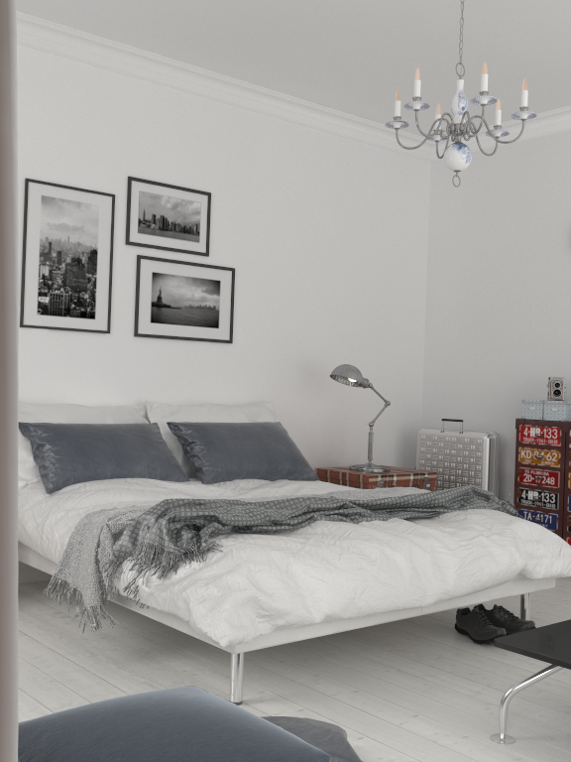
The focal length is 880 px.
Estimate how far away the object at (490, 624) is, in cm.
396.7
